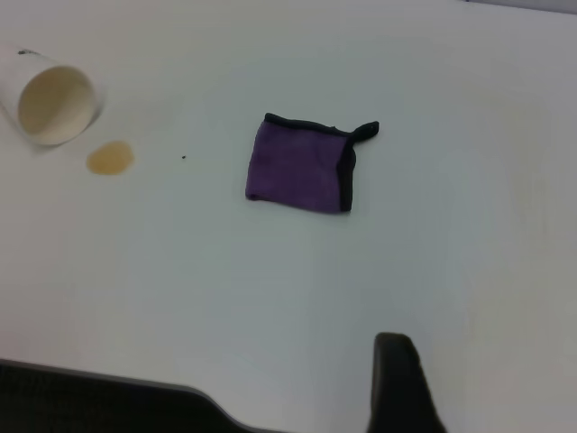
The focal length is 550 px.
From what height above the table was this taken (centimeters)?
47.0cm.

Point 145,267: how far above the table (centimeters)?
0.0cm.

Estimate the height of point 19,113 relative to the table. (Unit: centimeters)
4.4cm.

